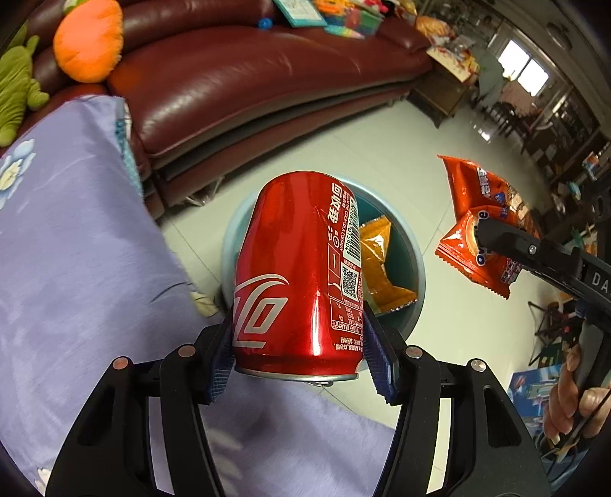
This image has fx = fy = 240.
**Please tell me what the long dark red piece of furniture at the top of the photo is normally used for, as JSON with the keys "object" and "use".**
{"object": "sofa", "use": "sitting or lounging on"}

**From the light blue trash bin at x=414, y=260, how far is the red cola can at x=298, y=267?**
Best guess: 22.9 centimeters.

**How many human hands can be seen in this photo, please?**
Just one hand

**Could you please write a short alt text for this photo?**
A black gripper holds a red drink can above a light blue bin in a living room.

